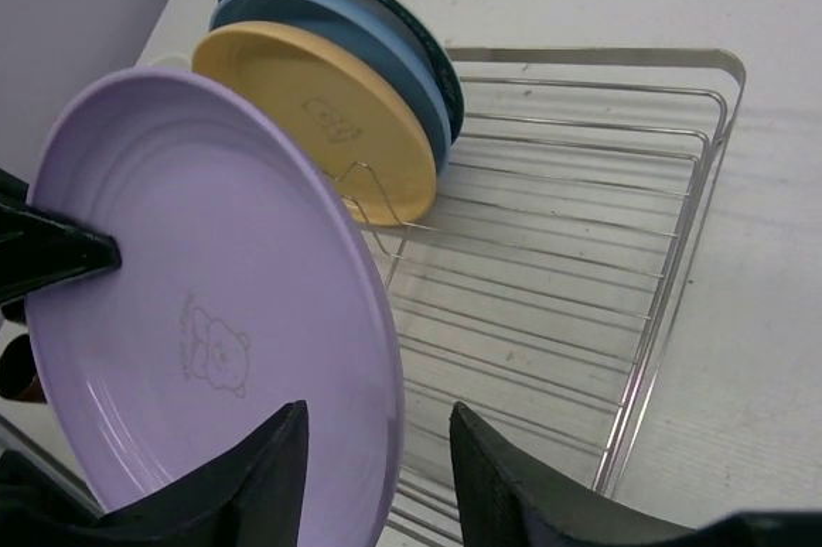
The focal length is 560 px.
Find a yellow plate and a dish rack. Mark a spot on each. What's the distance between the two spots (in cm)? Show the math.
Yellow plate: at (345, 115), depth ≈ 39.8 cm
Dish rack: at (536, 284), depth ≈ 41.7 cm
Difference across the image ≈ 18.6 cm
Depth difference = 41.7 − 39.8 = 1.9 cm
Straight-line distance = √(difference across the image² + depth difference²) = √(18.6² + 1.9²) = 18.7 cm
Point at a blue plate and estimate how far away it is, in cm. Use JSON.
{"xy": [323, 12], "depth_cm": 32.6}
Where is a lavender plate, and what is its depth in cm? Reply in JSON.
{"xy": [242, 308], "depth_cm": 19.7}
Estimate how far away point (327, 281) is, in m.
0.166
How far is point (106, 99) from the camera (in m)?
0.187
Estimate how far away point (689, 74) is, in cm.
41.3
